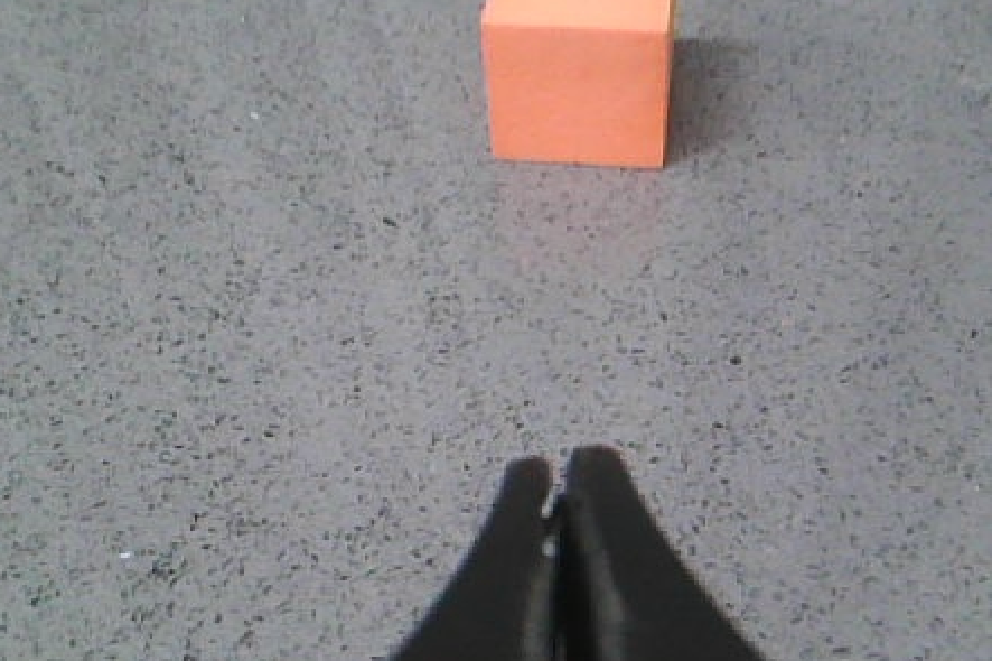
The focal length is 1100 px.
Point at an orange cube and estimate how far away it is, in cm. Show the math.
Position in the image: (578, 14)
Edges: (483, 41), (671, 51)
Size in pixels = √((671 − 483)² + (51 − 41)²) = 188 px
True size ≈ 6.1 cm
Depth = focal length × true size / size in pixels = 1100 × 6.1 / 188 = 35.7 cm
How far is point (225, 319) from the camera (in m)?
0.347
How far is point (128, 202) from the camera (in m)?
0.385
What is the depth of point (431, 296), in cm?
35.2
